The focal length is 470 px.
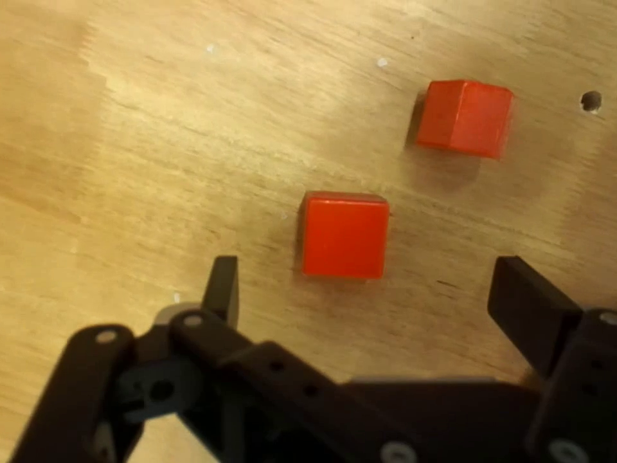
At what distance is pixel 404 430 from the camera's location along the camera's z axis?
7.4 cm

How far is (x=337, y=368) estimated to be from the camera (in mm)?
257

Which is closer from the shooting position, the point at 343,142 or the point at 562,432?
the point at 562,432

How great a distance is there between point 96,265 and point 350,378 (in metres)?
0.15

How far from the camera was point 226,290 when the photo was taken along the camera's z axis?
0.424 feet

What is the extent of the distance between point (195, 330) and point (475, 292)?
7.18 inches

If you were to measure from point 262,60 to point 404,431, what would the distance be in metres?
0.20

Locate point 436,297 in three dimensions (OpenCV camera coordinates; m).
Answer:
(0.067, 0.035, 0.251)

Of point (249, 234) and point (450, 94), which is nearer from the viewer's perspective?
point (450, 94)

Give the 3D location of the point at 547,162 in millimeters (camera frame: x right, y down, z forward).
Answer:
(118, -34, 240)

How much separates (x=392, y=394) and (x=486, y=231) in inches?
6.80

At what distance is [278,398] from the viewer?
82mm

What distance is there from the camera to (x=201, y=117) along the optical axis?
23.4 centimetres

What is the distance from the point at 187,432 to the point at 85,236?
12.3cm

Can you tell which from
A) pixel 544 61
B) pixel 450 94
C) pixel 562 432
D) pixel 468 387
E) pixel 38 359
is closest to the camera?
pixel 562 432

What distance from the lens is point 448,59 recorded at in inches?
9.08

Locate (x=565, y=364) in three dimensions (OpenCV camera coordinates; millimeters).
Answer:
(50, 26, 95)

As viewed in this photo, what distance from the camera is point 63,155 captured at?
0.24 m

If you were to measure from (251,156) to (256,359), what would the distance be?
160 millimetres

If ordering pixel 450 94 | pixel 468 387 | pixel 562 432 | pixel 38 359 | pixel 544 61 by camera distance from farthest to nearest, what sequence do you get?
1. pixel 38 359
2. pixel 544 61
3. pixel 450 94
4. pixel 468 387
5. pixel 562 432

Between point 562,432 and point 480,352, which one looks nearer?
point 562,432

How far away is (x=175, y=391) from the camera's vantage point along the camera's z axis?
113mm

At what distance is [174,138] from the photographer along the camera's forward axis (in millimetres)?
235
